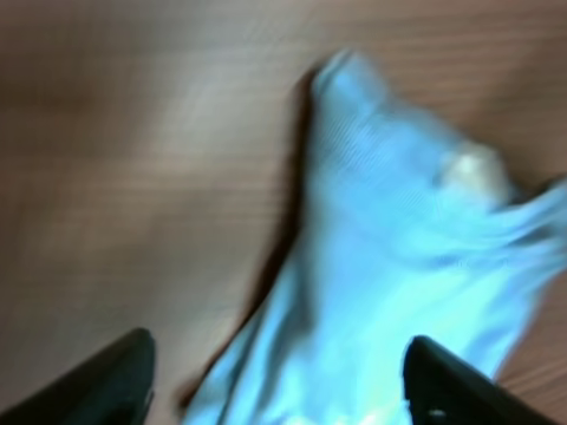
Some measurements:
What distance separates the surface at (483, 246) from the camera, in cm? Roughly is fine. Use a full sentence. From where the picture was taken, the surface at (483, 246) is about 21 centimetres away.
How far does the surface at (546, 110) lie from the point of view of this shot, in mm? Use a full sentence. From the viewpoint of this photo, the surface at (546, 110) is 232 millimetres away.
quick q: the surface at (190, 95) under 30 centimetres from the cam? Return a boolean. True
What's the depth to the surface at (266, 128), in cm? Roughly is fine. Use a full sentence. The surface at (266, 128) has a depth from the camera of 18 centimetres.
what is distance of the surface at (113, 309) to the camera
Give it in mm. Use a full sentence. Looking through the camera, the surface at (113, 309) is about 175 millimetres away.
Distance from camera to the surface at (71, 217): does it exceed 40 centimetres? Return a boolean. False
